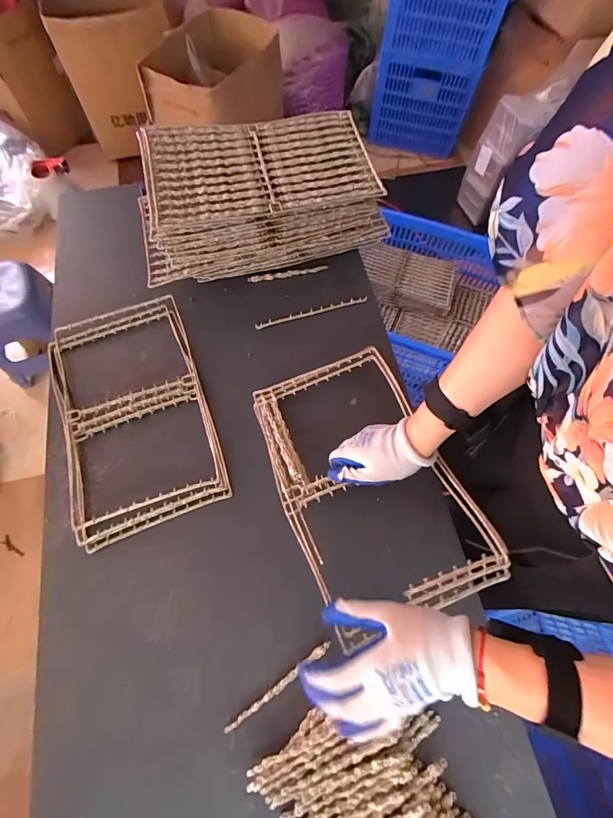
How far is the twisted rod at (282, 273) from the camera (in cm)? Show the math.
Opposite edges: (247, 280), (328, 267)
Physical size ≈ 16.0 cm
Apparent size = √((328 − 247)² + (280 − 267)²) = 82 px
Focal length ≈ 360 px
Distance = focal length × physical size / apparent size = 360 × 16.0 / 82 = 70.2 cm
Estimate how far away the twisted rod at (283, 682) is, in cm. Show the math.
Opposite edges: (225, 733), (329, 643)
Physical size ≈ 17.6 cm
Apparent size = √((329 − 225)² + (733 − 643)²) = 138 px
Distance = focal length × physical size / apparent size = 360 × 17.6 / 138 = 45.9 cm
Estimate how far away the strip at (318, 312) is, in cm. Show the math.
Opposite edges: (254, 327), (367, 298)
Physical size ≈ 21.5 cm
Apparent size = √((367 − 254)² + (327 − 298)²) = 117 px
Distance = focal length × physical size / apparent size = 360 × 21.5 / 117 = 66.2 cm
